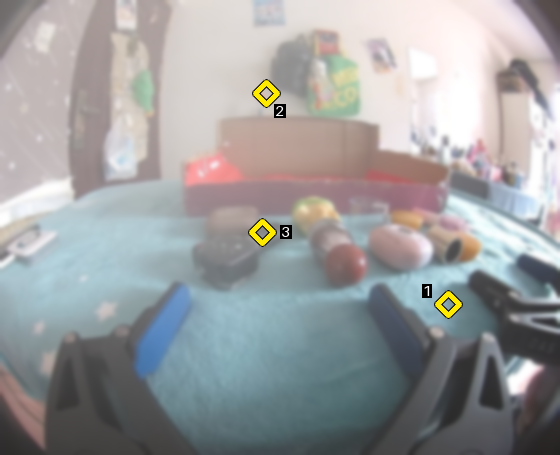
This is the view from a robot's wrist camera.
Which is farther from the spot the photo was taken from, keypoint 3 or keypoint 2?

Keypoint 2

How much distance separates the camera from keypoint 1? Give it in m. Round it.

0.09 m

